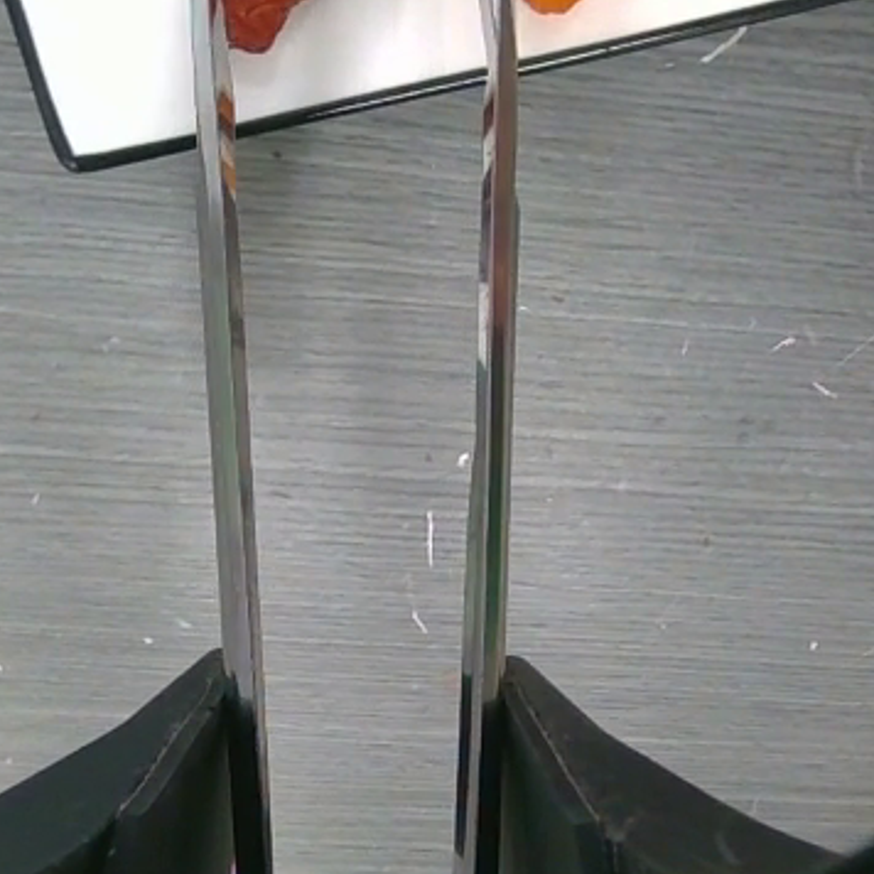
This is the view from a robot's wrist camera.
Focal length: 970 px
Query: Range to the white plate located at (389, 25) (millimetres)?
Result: approximately 191 millimeters
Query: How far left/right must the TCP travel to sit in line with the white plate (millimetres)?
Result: 4 millimeters to the right
